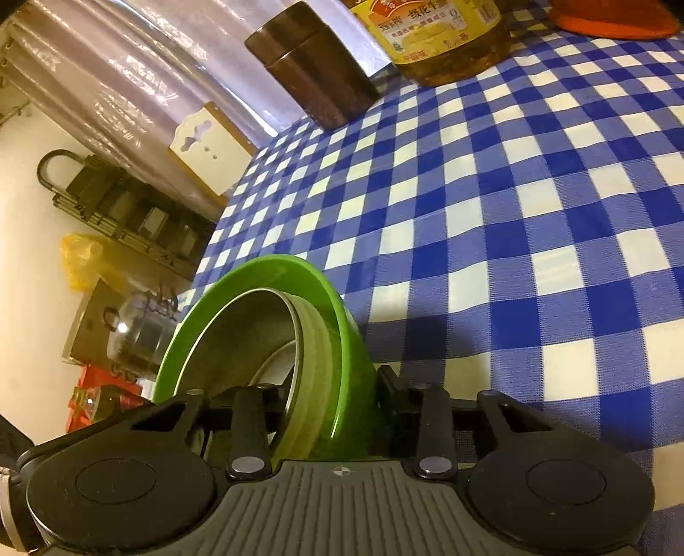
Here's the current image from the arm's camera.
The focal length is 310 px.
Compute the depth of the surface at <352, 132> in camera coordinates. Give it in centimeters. about 38.7 cm
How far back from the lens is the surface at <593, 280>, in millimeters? about 127 mm
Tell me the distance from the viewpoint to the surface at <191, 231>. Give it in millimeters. about 2104 mm
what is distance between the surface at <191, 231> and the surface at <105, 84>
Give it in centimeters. about 124.1 cm
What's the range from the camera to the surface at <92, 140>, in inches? about 57.6 in
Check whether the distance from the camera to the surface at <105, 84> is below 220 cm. yes
